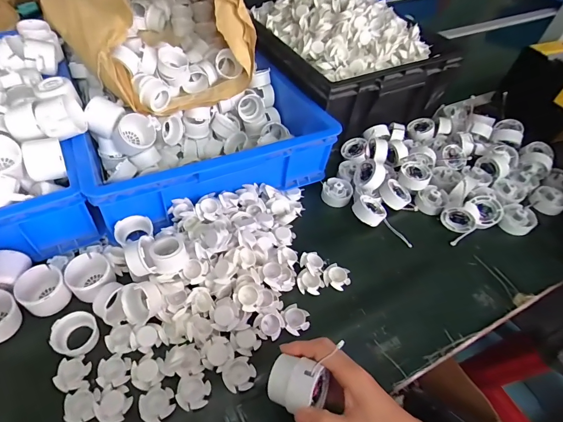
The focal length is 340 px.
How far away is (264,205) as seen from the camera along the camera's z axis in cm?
57.1

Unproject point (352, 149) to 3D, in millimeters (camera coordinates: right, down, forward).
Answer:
(140, -123, 692)

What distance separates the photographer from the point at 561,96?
76.8cm

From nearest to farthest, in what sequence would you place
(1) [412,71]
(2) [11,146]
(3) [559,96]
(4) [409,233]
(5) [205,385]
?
(5) [205,385], (2) [11,146], (4) [409,233], (1) [412,71], (3) [559,96]

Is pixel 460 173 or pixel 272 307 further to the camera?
pixel 460 173

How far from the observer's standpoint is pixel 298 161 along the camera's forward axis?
2.206 feet

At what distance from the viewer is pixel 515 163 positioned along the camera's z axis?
699mm

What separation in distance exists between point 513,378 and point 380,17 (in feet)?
3.113

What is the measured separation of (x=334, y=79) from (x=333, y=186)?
8.00 inches

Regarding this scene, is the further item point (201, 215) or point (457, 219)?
point (457, 219)

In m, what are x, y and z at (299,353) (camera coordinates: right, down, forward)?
(0.019, 0.152, 0.365)

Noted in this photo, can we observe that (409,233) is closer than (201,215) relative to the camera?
No

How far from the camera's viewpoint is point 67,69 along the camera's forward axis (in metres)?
0.650

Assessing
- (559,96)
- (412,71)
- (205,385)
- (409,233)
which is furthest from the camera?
(559,96)

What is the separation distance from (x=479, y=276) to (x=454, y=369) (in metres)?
0.509

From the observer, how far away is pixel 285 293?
1.660 ft

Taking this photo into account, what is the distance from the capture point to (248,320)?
18.12 inches

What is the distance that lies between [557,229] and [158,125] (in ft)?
2.442

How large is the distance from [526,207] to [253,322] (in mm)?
541

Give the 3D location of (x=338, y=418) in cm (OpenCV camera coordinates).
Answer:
(5.0, 18.7, 31.1)

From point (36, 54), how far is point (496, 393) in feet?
4.496

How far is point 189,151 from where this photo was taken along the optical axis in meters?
0.626

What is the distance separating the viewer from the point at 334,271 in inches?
20.90
